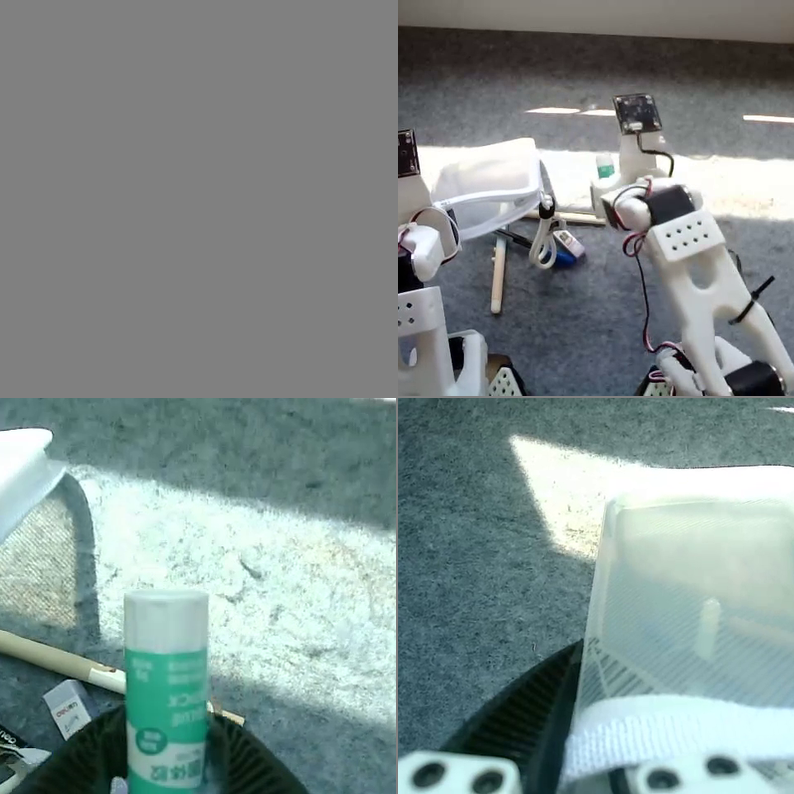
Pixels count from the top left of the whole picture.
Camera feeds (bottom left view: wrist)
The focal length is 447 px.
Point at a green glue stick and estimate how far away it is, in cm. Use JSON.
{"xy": [164, 656], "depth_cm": 10.7}
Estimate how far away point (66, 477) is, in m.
0.243
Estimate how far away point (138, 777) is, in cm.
11.4
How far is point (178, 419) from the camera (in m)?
0.239
